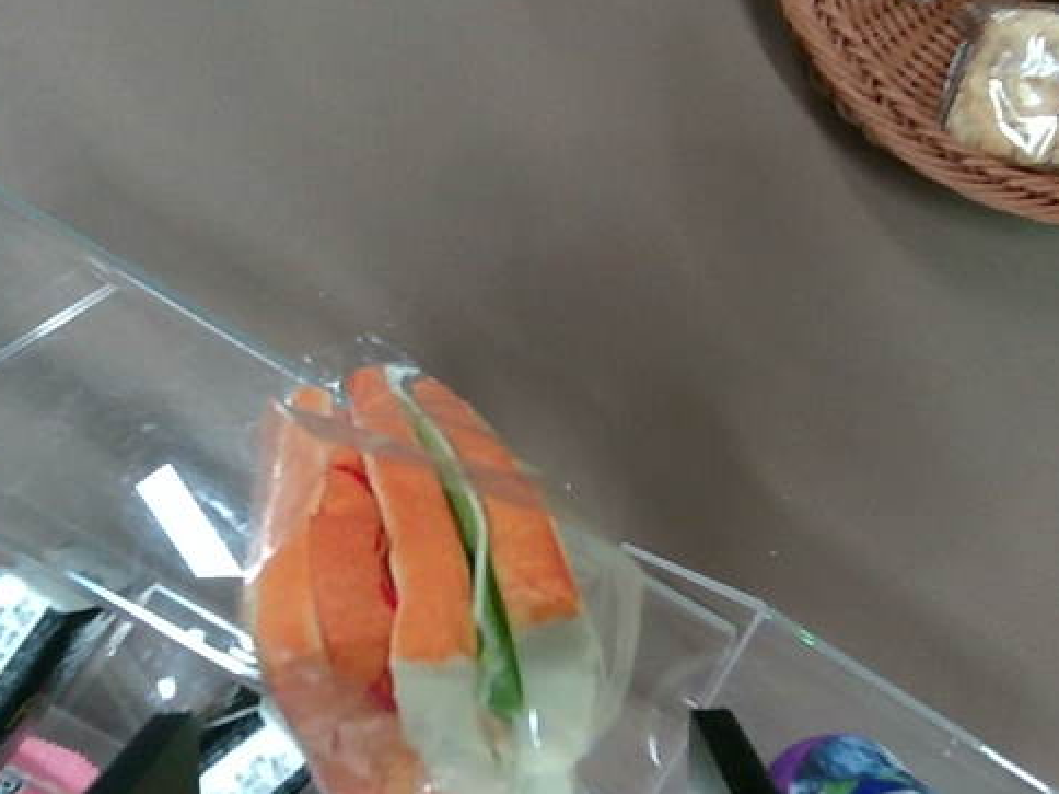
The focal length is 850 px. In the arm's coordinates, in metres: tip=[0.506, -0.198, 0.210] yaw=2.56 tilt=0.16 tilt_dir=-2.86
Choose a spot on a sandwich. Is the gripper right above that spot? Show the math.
Sandwich: pixel (429, 646)
Going straight down, the gripper lands at: (451, 719)
Error right in the image ≈ -0.004 m
Error up in the image ≈ 0.022 m
Image right, in the arm's axes = (cos(yaw), sin(yaw)) = (cos(2.56), sin(2.56)) = (-0.836, 0.549)
Image up, in the arm's axes = (-sin(yaw), cos(yaw)) = (-0.549, -0.836)
Move = error right × image right + error up × image up = -0.004 × (-0.836, 0.549) + 0.022 × (-0.549, -0.836) = (-0.009, -0.021) m
New position = tip + move = (0.506, -0.198) + (-0.009, -0.021) = (0.497, -0.219) m
Length of the move = √((-0.009)² + (-0.021)²) = 0.023 m
Lined up (within 0.02 m)? 0.023 ≥ 0.02, so no
